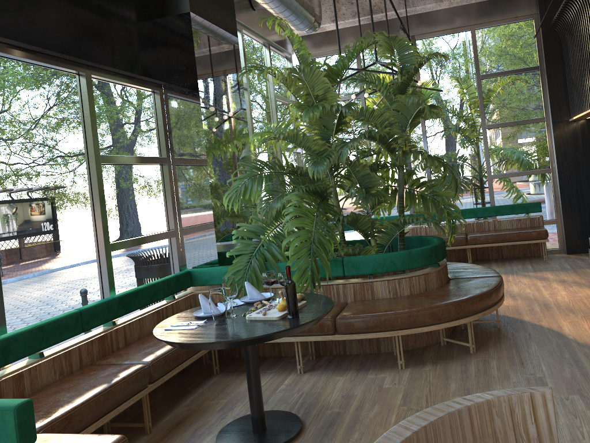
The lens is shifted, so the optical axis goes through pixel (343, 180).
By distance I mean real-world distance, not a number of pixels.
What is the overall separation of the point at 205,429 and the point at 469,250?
211 inches

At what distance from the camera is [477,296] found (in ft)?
13.5

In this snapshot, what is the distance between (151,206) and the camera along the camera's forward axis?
4.67 meters

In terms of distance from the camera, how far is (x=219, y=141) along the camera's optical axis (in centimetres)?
515

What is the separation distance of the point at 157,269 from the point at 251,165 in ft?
4.21

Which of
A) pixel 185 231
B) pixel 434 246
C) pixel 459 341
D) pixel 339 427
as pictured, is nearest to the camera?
pixel 339 427

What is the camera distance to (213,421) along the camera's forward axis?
11.3 ft

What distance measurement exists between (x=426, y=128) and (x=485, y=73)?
1.29 m

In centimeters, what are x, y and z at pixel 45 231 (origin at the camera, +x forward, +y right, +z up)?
(350, -204, -35)

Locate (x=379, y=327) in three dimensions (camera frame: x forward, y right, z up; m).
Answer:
(3.91, 0.27, -1.12)

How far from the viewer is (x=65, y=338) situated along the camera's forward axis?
10.9 feet

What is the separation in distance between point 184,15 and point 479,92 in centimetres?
504

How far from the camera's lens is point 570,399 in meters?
3.17

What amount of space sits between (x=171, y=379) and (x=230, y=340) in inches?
82.5

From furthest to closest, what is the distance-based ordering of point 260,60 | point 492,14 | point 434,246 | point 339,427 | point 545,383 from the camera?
point 492,14 → point 260,60 → point 434,246 → point 545,383 → point 339,427

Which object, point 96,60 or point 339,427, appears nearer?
point 339,427

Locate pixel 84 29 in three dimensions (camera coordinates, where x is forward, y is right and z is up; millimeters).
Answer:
(3883, -1966, 1144)

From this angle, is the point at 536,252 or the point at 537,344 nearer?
the point at 537,344

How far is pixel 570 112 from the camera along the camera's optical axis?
7784 millimetres

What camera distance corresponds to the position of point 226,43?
5560 mm

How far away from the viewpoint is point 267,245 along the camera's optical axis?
467 centimetres

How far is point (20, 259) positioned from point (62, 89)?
50.7 inches
